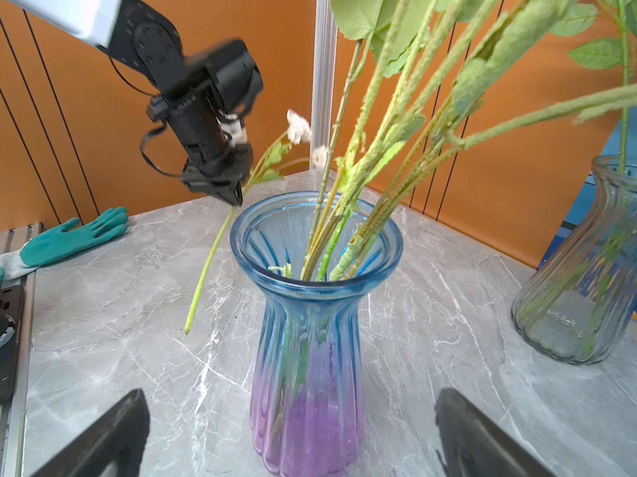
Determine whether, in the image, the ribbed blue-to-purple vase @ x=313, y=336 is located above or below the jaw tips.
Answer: above
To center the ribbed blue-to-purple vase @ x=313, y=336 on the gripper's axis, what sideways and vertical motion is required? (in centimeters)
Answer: right 1.1 cm and down 3.8 cm
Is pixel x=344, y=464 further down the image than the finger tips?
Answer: yes
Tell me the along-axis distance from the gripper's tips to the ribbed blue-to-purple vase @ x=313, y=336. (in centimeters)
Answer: approx. 6.8 cm
